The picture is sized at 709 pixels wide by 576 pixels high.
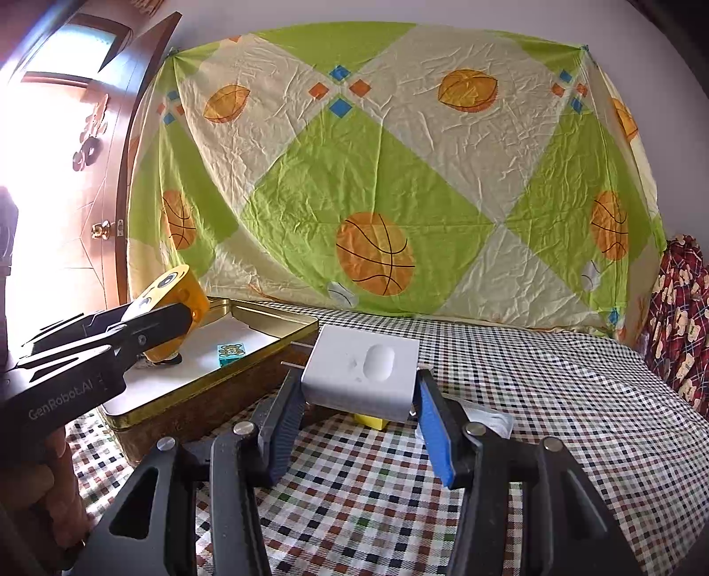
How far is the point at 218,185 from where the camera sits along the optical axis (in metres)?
0.537

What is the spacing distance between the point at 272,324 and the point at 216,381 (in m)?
0.202

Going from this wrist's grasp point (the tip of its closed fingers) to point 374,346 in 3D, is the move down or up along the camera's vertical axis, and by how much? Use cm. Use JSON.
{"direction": "up", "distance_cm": 1.8}

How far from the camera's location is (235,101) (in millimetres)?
470

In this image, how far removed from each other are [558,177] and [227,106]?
765 millimetres

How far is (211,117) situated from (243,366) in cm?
63.5

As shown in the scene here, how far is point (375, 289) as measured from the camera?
527 millimetres

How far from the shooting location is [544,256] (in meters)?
0.445

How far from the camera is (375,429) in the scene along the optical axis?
0.728ft

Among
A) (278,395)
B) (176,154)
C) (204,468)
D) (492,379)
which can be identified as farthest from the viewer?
(176,154)

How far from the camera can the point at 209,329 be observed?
0.386m

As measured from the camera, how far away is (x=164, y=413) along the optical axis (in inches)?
5.94

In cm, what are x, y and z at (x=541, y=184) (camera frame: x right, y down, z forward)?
(36.8, -24.1, 41.5)

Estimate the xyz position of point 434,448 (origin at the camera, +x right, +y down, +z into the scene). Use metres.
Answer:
(0.026, 0.048, 0.079)

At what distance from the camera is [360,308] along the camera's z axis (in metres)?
0.563

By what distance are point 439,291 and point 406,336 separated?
12.1 cm

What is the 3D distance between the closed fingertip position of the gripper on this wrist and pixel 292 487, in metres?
0.101

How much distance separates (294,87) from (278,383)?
593mm

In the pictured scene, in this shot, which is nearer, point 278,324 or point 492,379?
point 492,379

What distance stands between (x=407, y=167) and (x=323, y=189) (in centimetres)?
16.7

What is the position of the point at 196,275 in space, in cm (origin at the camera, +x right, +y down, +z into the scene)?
(-39.4, -7.3, 58.2)

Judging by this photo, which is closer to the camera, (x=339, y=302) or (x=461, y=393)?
(x=461, y=393)

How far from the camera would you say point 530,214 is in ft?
1.424

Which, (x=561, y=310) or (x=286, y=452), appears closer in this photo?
(x=286, y=452)

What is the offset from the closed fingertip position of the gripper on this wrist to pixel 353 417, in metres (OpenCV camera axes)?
(-0.005, 0.067, 0.107)

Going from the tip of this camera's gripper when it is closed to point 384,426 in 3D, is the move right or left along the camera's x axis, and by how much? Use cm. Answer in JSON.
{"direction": "right", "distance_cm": 2.3}

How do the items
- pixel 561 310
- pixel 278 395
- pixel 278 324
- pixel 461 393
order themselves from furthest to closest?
pixel 561 310 > pixel 278 324 > pixel 461 393 > pixel 278 395
